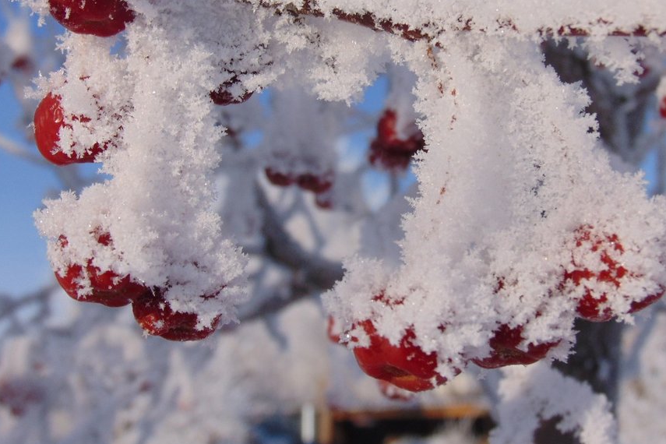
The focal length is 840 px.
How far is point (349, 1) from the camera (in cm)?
9.0
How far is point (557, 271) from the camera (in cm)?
9.8
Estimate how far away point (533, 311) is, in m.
0.10
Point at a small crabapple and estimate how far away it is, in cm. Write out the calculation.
Location: (600, 276)
Edges: (579, 227), (614, 315)
Span in the image = √((614 − 579)² + (315 − 227)²) = 95 px
True span ≈ 1.1 cm
Distance = focal length × true span ÷ span in the image = 840 × 1.1 ÷ 95 = 9.7 cm
